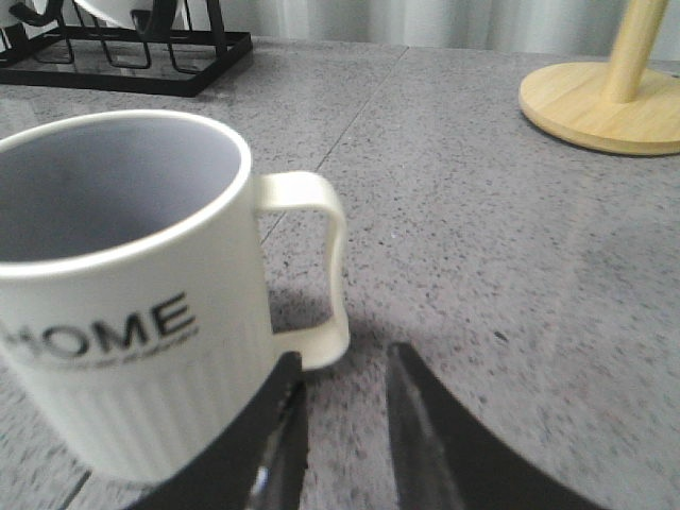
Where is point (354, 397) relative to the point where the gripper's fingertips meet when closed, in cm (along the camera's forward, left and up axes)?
(7.5, -0.3, -2.5)

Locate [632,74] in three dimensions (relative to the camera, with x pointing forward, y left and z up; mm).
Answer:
(342, -191, 109)

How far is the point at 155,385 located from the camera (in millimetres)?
132

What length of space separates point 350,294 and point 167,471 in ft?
0.35

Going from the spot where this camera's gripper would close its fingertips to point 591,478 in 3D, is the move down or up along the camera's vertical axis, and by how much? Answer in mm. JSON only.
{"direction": "down", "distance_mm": 42}

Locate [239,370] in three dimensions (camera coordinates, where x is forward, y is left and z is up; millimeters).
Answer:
(151, 28, -37)

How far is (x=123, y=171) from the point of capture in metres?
0.16

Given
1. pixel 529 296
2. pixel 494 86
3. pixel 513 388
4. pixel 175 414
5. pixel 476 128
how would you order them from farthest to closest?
pixel 494 86 > pixel 476 128 > pixel 529 296 > pixel 513 388 > pixel 175 414

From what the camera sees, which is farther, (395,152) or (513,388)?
(395,152)

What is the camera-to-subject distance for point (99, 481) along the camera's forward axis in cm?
16.9

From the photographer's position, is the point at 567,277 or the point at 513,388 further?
the point at 567,277

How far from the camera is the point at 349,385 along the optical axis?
0.642ft

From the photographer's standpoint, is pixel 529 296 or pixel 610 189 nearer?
pixel 529 296

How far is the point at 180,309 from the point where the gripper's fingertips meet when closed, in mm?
42

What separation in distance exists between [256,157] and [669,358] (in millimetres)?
248

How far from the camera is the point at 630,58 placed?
0.34 m

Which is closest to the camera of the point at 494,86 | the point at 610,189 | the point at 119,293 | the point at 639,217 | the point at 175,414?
the point at 119,293

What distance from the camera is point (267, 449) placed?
0.07 m

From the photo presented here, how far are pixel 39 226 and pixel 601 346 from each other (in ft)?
0.66

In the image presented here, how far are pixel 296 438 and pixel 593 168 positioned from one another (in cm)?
28.3

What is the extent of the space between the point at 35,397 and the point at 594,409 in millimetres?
176

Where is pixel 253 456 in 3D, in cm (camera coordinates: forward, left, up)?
(7.4, 1.2, -3.0)

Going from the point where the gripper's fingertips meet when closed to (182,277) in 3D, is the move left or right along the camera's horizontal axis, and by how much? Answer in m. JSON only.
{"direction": "left", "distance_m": 0.037}

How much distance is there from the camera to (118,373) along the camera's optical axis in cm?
12.5

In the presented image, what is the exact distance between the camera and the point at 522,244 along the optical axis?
0.26m

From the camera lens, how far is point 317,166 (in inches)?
12.94
